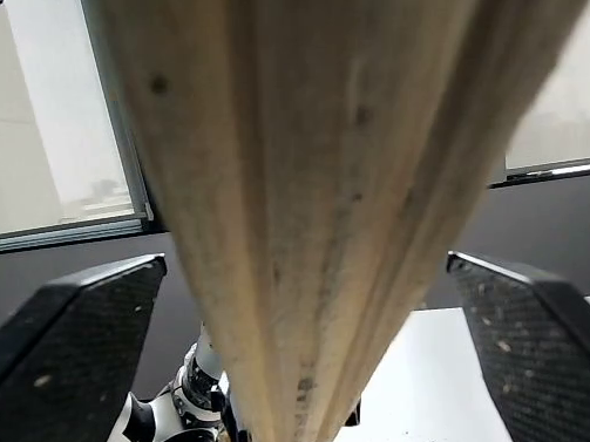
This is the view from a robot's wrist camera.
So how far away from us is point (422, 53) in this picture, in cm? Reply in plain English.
Somewhere near 5.5 cm.

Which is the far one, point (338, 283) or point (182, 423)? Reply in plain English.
Point (182, 423), I'd say.

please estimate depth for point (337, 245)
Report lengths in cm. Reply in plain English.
6.0 cm.

